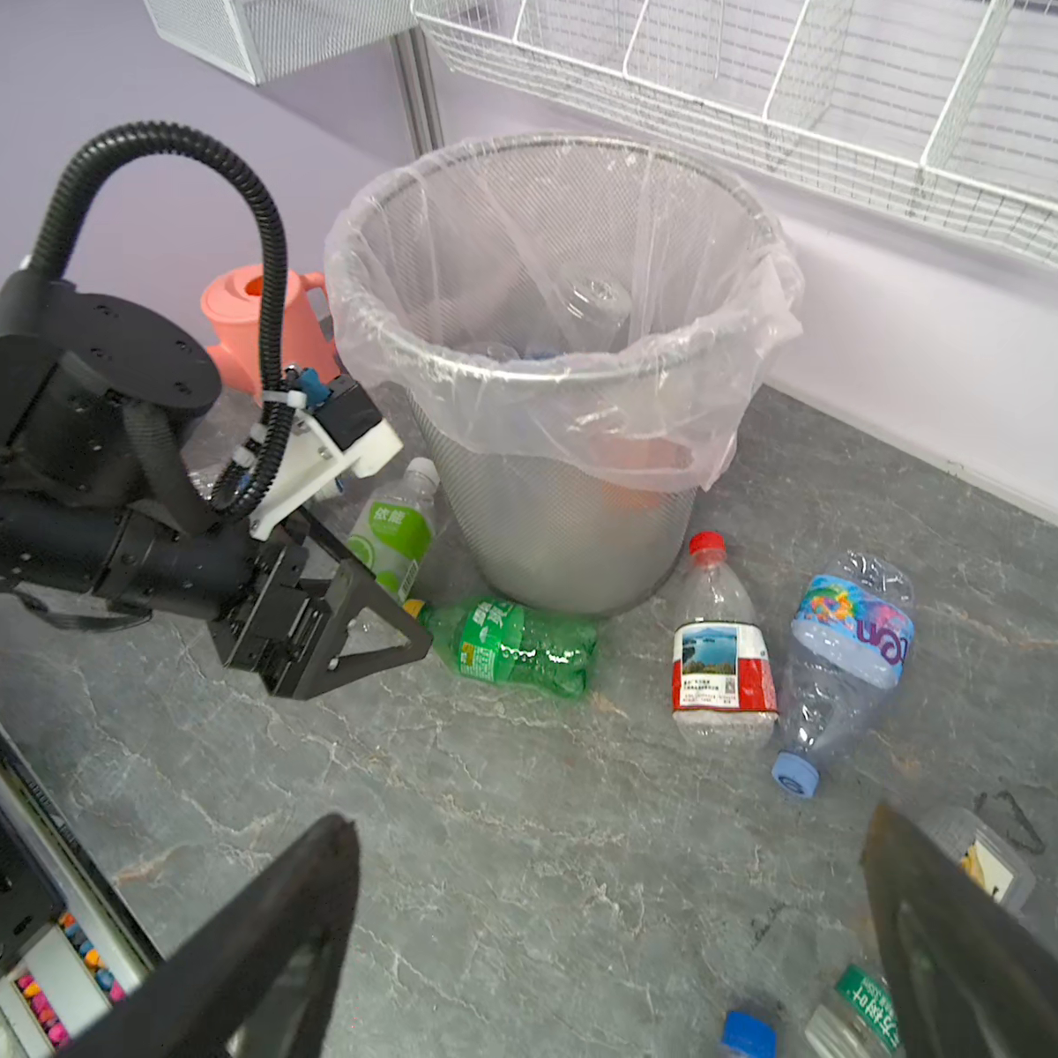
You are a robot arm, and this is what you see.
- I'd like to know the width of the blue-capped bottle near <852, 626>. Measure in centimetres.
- Something like 8.2cm.
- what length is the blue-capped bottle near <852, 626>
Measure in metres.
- That's around 0.196m.
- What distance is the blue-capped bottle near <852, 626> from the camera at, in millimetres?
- Estimated at 470mm.
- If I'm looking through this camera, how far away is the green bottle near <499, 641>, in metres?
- It's 0.449m away.
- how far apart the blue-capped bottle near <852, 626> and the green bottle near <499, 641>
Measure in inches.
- approx 10.9in
